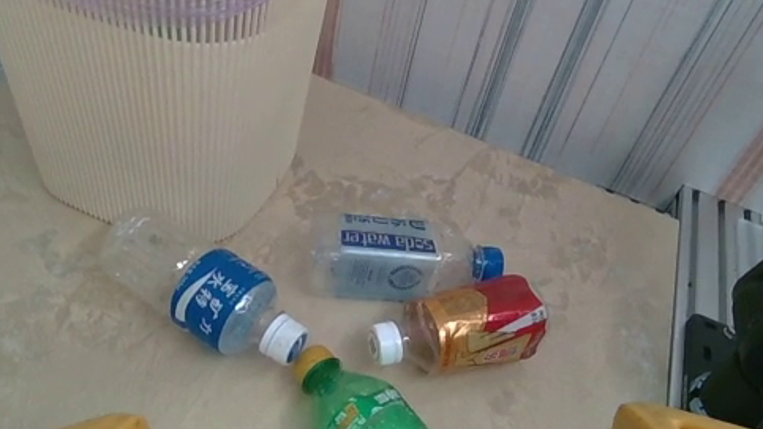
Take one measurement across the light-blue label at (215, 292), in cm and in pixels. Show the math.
Real size: about 6.0 cm
Endpoints: (187, 329), (241, 259)
Size in pixels = sqrt((241 - 187)^2 + (329 - 259)^2) = 88 px
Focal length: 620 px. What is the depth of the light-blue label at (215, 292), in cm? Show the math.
Depth = focal length * real size / size in pixels = 620 * 6.0 / 88 = 42.3 cm
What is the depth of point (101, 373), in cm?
42.4
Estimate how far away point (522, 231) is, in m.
0.610
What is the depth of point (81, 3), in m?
0.372
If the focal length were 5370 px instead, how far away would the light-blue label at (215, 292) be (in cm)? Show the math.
Depth = focal length * real size / size in pixels = 5370 * 6.0 / 88 = 366.1 cm
